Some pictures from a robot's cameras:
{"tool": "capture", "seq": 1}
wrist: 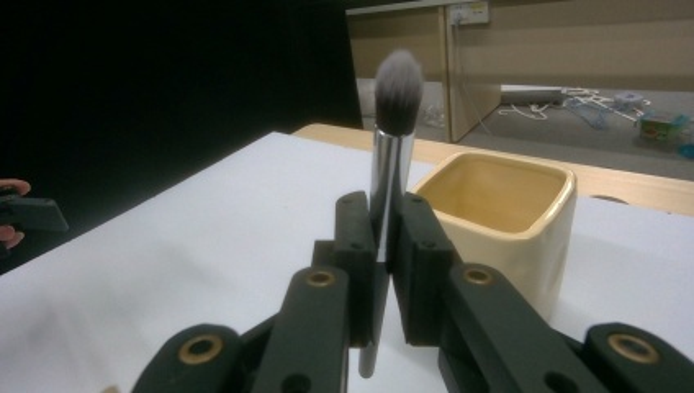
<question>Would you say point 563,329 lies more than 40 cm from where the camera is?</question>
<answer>no</answer>
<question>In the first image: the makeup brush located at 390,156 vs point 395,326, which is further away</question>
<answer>I think point 395,326.</answer>
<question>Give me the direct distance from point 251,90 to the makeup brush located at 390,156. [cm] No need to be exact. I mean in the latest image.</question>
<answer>The distance is about 121 cm.</answer>
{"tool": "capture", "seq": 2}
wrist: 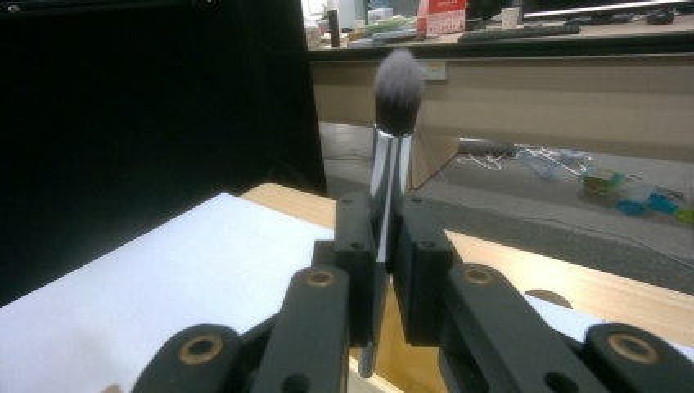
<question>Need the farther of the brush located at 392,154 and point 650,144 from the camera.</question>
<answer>I think point 650,144.</answer>
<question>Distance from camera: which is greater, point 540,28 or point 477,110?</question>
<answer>I think point 477,110.</answer>
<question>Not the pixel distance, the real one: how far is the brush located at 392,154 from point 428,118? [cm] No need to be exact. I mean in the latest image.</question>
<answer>Best guess: 156 cm.</answer>
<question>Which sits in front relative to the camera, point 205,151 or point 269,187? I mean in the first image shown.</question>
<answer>Point 269,187, I think.</answer>
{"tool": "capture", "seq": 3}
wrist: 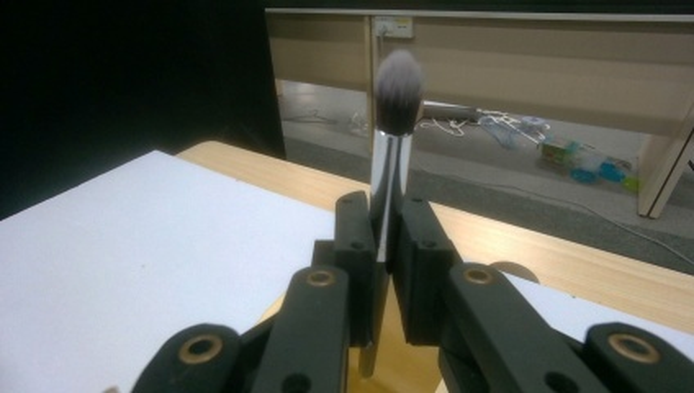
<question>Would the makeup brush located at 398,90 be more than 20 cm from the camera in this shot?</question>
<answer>no</answer>
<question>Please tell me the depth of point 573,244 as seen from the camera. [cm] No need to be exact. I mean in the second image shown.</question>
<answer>I'd estimate 137 cm.</answer>
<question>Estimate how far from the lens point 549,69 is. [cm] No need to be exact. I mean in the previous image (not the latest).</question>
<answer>That's 125 cm.</answer>
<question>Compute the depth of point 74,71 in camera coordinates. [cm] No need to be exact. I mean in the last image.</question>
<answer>About 86 cm from the camera.</answer>
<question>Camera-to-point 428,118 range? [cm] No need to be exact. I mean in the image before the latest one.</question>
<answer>About 157 cm from the camera.</answer>
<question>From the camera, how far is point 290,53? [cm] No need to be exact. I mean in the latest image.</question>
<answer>159 cm, roughly.</answer>
